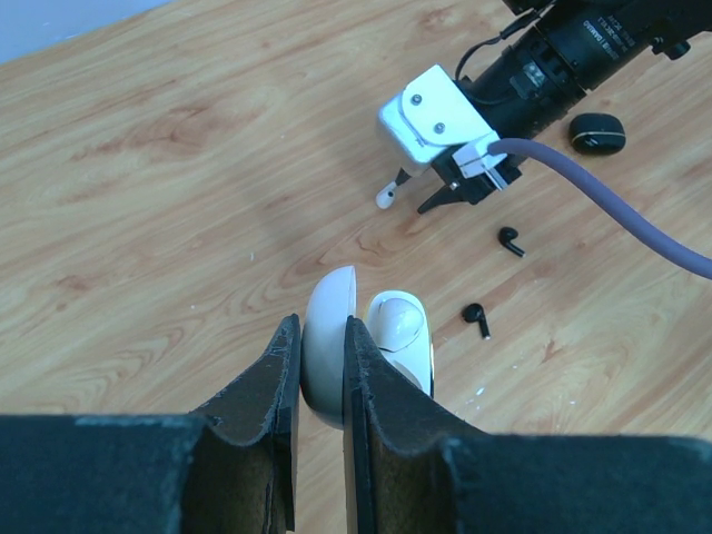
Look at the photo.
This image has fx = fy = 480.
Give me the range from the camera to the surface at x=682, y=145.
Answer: 20.8 in.
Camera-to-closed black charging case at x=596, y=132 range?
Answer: 19.2 in.
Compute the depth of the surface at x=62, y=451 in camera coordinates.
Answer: 1.2 in.
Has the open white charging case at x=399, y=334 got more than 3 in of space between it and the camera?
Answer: Yes.
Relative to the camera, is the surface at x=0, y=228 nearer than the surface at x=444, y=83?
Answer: No.
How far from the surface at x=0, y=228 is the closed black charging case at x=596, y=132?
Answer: 21.8 in.
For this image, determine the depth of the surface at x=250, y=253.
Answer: 16.1 in.
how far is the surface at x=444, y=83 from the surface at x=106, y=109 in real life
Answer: 13.1 in.
